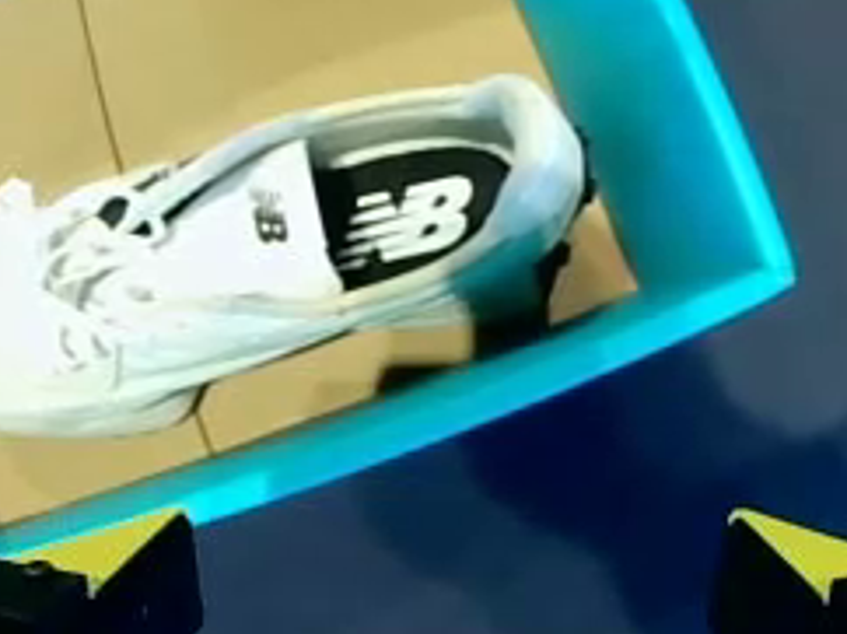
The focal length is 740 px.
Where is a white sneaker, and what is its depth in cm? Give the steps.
Pixel: (89, 313)
Endpoints: (229, 141), (279, 356)
Size in pixels = √((279 − 229)² + (356 − 141)²) = 221 px
True size ≈ 7.3 cm
Depth = focal length × true size ÷ size in pixels = 740 × 7.3 ÷ 221 = 24.4 cm
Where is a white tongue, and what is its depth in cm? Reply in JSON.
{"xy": [253, 236], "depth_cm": 23.0}
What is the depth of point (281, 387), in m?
0.321
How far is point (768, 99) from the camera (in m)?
0.352
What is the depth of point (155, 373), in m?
0.246
